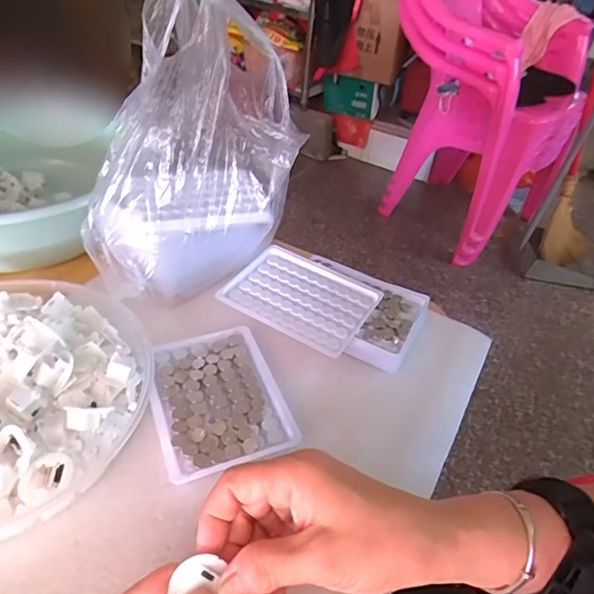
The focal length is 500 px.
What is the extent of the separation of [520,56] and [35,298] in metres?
1.466

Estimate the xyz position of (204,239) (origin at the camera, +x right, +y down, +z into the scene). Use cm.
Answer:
(-8.5, -5.3, 45.5)

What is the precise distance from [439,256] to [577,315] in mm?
516

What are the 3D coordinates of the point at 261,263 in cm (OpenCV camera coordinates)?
(-3.5, -3.3, 49.4)

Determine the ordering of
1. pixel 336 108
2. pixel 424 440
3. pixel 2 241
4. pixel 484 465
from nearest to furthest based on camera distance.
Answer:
pixel 424 440, pixel 2 241, pixel 484 465, pixel 336 108

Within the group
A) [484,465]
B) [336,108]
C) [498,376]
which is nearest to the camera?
[484,465]

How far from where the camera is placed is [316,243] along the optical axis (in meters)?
1.933

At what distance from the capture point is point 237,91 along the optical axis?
1.592 ft

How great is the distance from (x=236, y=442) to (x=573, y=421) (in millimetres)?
1290

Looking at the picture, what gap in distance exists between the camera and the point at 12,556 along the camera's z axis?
0.994 feet

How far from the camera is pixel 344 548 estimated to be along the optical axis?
0.771 ft

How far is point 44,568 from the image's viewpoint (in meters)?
0.299

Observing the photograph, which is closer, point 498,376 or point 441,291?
point 498,376

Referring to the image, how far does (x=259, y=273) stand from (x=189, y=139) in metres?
0.146

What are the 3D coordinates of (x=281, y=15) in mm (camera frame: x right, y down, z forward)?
(-72, -1328, 2337)

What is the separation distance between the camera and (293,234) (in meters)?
1.939

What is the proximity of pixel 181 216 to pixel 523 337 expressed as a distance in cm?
142.7

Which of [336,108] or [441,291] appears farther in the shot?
[336,108]

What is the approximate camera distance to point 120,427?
14.31 inches

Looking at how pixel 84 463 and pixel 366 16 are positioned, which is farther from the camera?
pixel 366 16

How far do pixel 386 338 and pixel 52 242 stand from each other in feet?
1.081

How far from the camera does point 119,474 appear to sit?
0.350m

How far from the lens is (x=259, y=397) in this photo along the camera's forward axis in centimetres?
39.2
